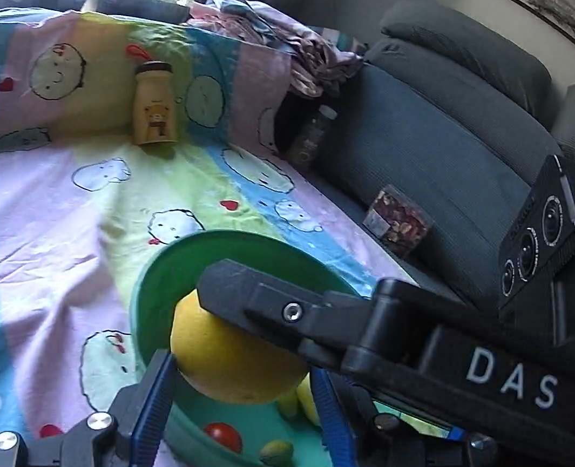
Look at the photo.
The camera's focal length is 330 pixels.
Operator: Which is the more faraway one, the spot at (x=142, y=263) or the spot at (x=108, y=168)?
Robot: The spot at (x=108, y=168)
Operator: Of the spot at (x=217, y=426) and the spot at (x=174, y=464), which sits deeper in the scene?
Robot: The spot at (x=217, y=426)
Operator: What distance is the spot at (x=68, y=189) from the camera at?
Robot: 32.1 centimetres
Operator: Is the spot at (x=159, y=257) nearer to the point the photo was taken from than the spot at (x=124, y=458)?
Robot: No
